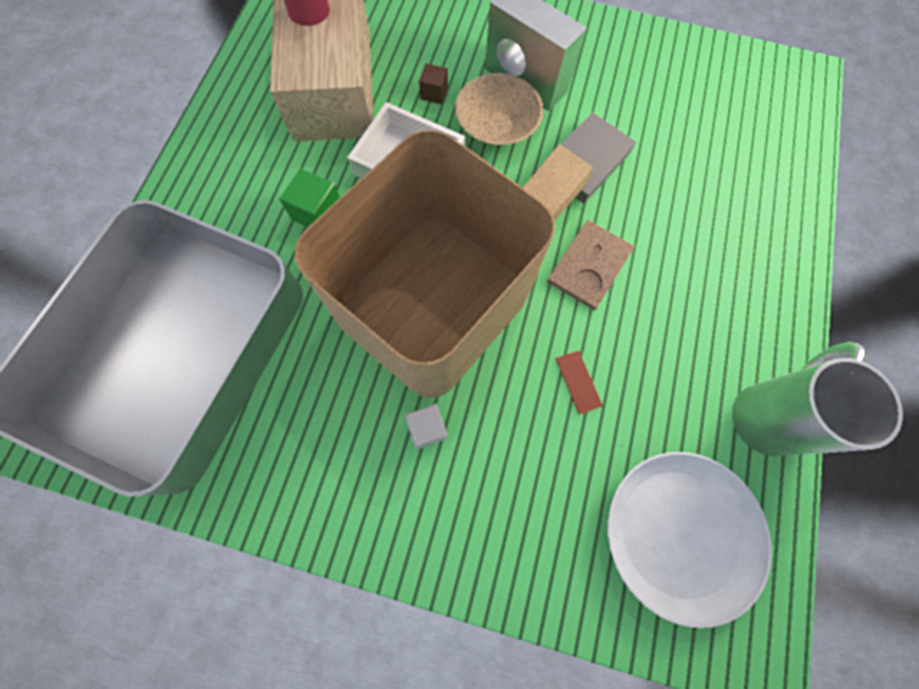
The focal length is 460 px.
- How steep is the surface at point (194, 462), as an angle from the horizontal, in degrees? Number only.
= 90
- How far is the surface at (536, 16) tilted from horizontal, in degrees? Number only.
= 0
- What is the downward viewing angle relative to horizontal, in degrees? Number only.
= 73
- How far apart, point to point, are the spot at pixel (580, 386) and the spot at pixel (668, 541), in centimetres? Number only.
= 16.0
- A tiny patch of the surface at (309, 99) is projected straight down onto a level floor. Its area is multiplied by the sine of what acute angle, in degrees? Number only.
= 0
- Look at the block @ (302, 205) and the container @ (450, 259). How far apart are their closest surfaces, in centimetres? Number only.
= 6.8
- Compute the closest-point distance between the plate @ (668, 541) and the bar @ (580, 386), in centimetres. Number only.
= 6.2
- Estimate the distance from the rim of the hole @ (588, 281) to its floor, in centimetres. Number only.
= 0.5
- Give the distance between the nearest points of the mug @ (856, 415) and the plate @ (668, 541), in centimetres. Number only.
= 4.0
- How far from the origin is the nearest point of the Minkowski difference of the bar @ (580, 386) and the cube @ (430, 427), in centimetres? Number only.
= 13.0
